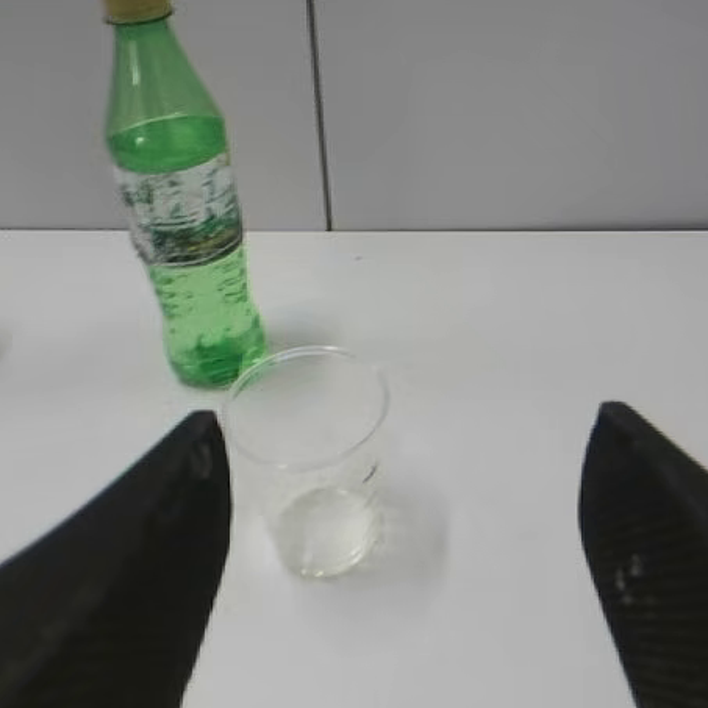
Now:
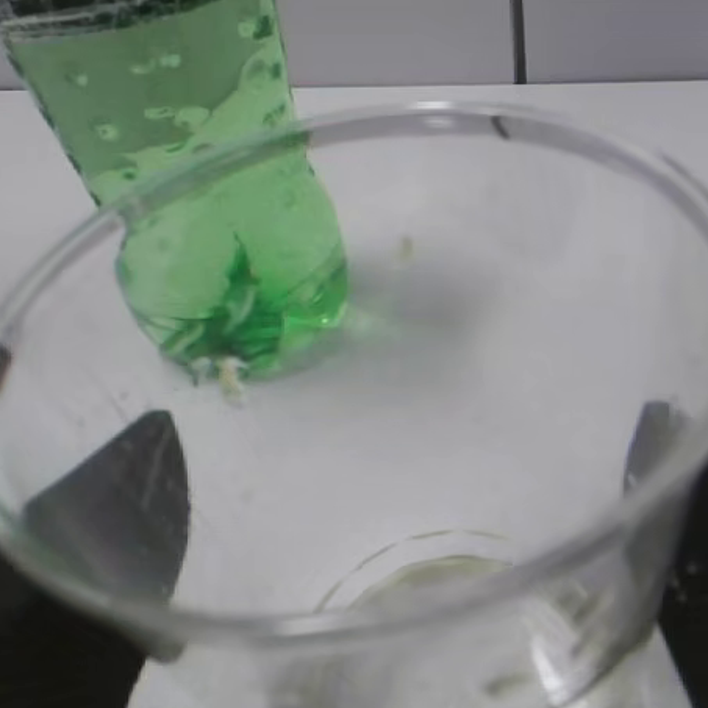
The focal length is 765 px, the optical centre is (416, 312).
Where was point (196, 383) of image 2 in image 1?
[202, 390]
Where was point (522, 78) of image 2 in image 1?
[330, 227]
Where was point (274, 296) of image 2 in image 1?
[235, 350]
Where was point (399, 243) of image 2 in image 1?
[280, 321]
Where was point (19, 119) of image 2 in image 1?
[31, 254]
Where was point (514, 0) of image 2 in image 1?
[323, 194]
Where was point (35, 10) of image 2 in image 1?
[169, 261]
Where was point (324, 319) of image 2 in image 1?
[255, 359]
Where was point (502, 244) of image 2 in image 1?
[328, 320]
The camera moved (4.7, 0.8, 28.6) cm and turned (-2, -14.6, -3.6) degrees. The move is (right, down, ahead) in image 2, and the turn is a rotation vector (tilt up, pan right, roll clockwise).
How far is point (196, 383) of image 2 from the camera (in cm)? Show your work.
Match in image 1: (202, 390)
Lens distortion: small
Corrected for the turn = (202, 390) rotated by (2, 14.6, 3.6) degrees = (399, 354)
Shift in x = 399 − 196 = 203 px
Pixels from centre = 399 − 416 = -17 px
Depth = (focal length × move right − pixels from centre × move ahead) / shift = (765 × 4.7 − (-17) × 28.6) / 203 = (3595.5 − (-486.2)) / 203 = 4081.7 / 203 = 20.1 cm
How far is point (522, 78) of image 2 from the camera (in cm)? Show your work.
Match in image 1: (330, 227)
Lens distortion: small
Corrected for the turn = (330, 227) rotated by (2, 14.6, 3.6) degrees = (532, 200)
Shift in y = 200 − 78 = 122 px
Pixels from centre = 200 − 312 = -112 px
Depth = (focal length × move down − pixels from centre × move ahead) / shift = (765 × 0.8 − (-112) × 28.6) / 122 = (612 − (-3203.2)) / 122 = 3815.2 / 122 = 31.3 cm
